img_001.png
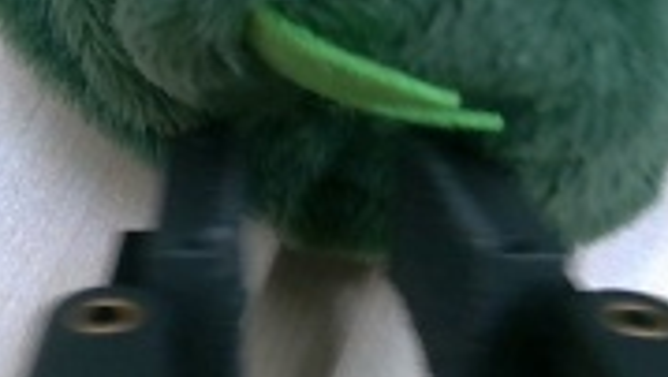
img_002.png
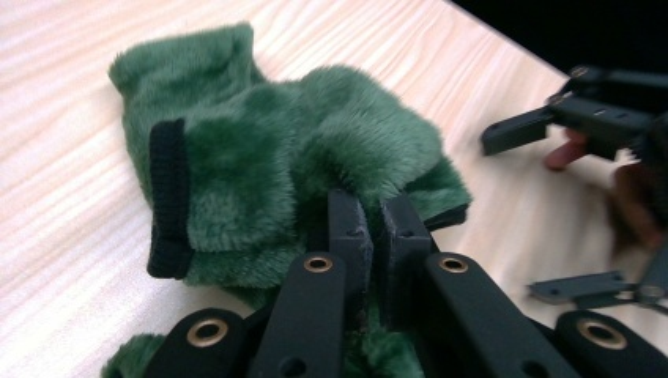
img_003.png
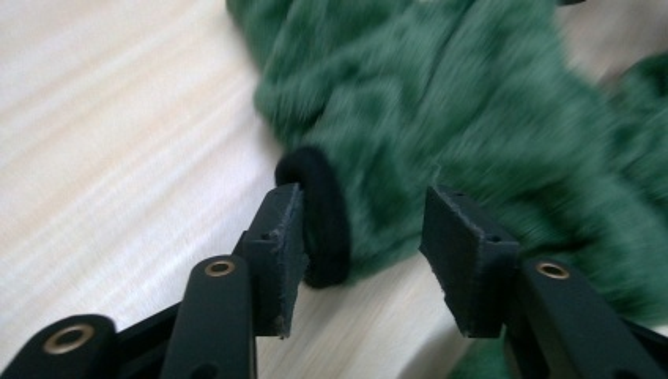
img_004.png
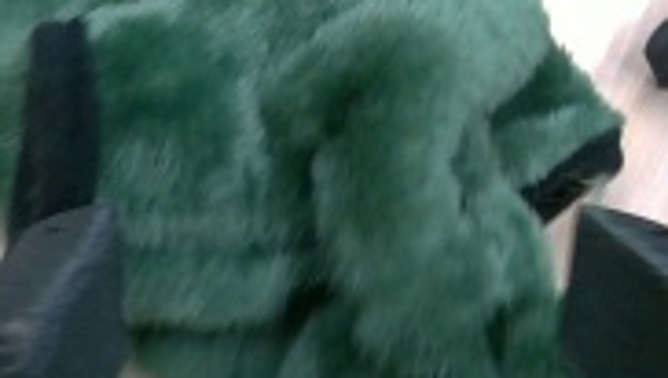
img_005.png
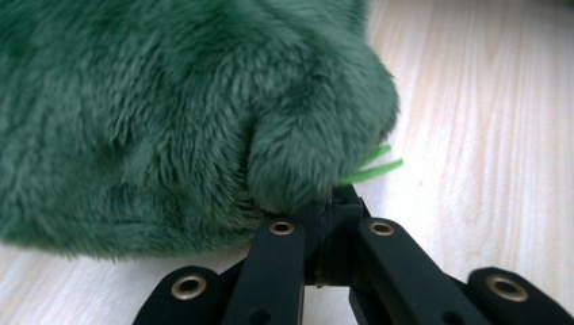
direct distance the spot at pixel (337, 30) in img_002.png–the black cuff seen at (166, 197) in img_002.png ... 21.6 cm.
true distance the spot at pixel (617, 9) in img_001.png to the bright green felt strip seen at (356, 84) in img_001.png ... 2.8 cm.
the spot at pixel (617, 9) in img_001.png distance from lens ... 8.5 cm.
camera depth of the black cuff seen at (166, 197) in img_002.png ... 8.9 cm.
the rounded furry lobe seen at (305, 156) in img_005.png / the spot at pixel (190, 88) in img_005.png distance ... 3.7 cm.
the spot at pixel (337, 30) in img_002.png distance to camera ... 26.0 cm.
